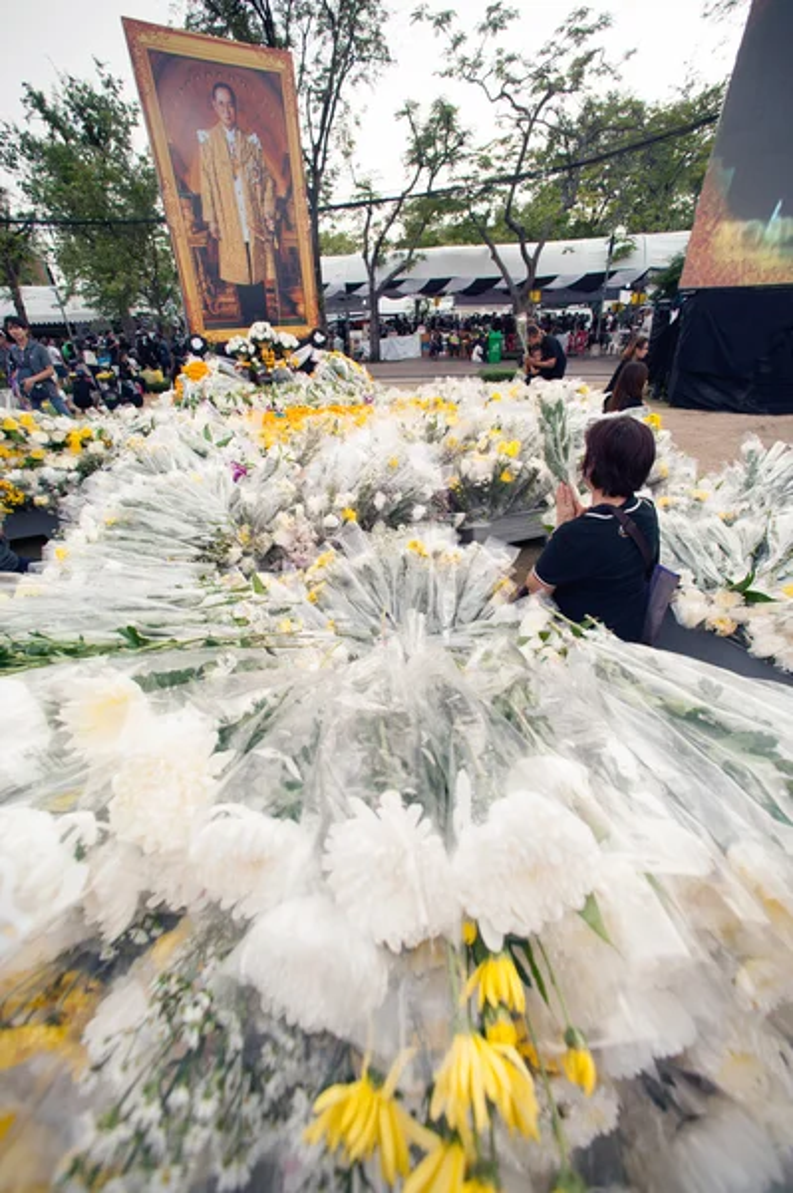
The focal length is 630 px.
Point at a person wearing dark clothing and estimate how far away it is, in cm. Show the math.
Pixel: (601, 537)
Endpoints: (591, 617), (621, 418)
Apparent span = sqrt((621 - 591)^2 + (617 - 418)^2) = 201 px
Actual span: about 63.4 cm
Depth = focal length * actual span / apparent span = 630 * 63.4 / 201 = 198.7 cm
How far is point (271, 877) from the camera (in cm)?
118.5
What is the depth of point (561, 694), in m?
1.427
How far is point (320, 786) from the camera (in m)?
1.304
